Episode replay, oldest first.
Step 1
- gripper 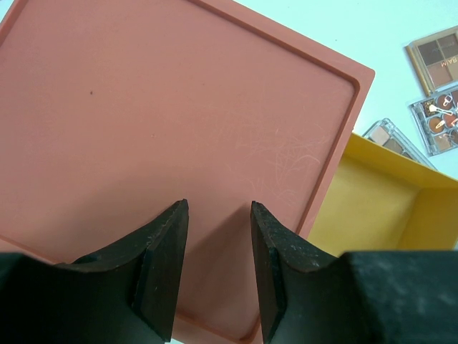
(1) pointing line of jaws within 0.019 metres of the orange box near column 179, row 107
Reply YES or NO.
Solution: NO
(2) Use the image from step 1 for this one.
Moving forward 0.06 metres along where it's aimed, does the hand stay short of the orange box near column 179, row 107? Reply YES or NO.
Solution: NO
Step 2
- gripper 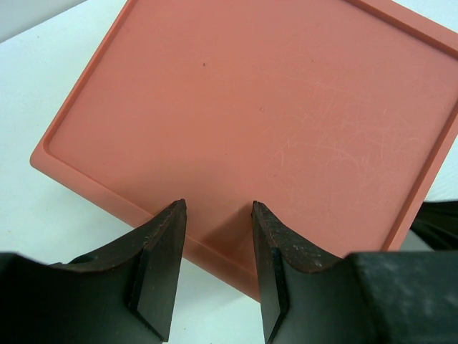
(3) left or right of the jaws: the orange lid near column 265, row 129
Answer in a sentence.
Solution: Compared with the jaws, the orange lid near column 265, row 129 is off to the right.
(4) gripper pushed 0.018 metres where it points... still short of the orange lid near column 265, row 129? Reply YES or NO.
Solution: YES
